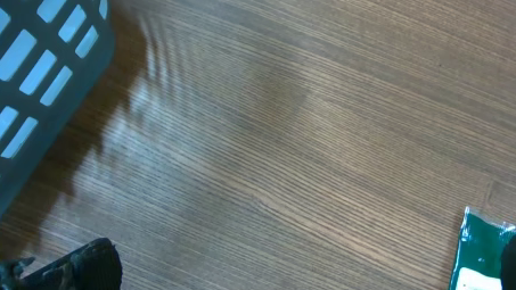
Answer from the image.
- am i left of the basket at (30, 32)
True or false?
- false
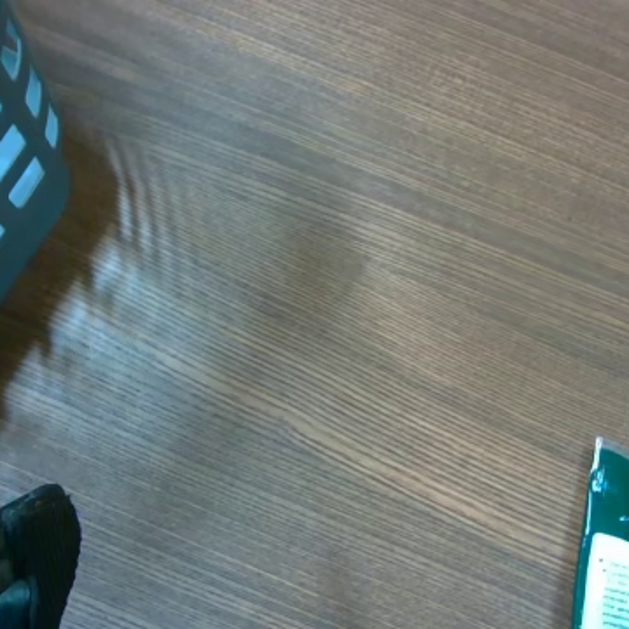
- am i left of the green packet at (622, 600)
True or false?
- true
